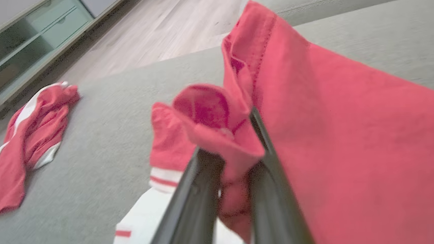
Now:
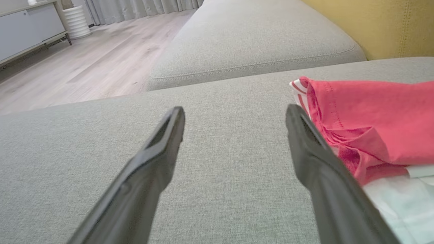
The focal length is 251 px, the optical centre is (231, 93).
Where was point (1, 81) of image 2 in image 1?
[102, 36]
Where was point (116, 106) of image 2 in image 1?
[218, 64]
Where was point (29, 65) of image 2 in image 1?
[120, 18]
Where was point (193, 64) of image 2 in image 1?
out of view
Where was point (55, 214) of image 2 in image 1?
hidden
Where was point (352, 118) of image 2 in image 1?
out of view
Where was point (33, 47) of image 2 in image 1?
out of view
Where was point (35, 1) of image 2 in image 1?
out of view
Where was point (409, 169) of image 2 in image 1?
out of view
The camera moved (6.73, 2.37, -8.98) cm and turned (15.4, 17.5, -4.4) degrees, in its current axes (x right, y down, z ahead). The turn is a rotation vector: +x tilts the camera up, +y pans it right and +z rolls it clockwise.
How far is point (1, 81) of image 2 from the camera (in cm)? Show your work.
In image 1: (102, 36)
Lens distortion: too large to triangulate
Estimated depth ≈ 201.3 cm
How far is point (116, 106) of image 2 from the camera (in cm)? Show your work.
In image 1: (218, 64)
Lens distortion: small
With the camera's turn undone = (218, 64) rotated by (-15.4, -17.5, 4.4) degrees = (136, 129)
Parallax in y = 129 − 106 = 23 px
Pixels from centre = 129 − 93 = 36 px
Depth = (focal length × move down − pixels from centre × move ahead) ÷ parallax = (251 × 2.37 − 36 × (-8.98)) ÷ 23 = (594.87 − (-323.28)) ÷ 23 = 918.15 ÷ 23 = 39.9 cm
